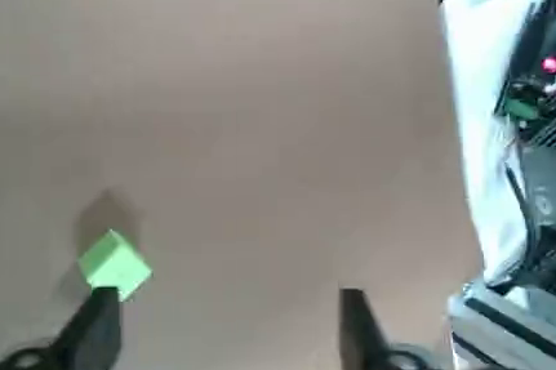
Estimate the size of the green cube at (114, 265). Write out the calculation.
Actual size ≈ 2.2 cm
Edges: (92, 288), (133, 247)
Size in pixels = √((133 - 92)² + (288 - 247)²) = 58 px
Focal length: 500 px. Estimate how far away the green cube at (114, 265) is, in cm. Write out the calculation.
Depth = focal length × actual size / size in pixels = 500 × 2.2 / 58 = 19.0 cm
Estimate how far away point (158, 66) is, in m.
0.213
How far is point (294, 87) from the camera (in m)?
0.250
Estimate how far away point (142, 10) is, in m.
0.204
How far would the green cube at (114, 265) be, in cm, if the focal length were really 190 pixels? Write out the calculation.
Depth = focal length × actual size / size in pixels = 190 × 2.2 / 58 = 7.2 cm
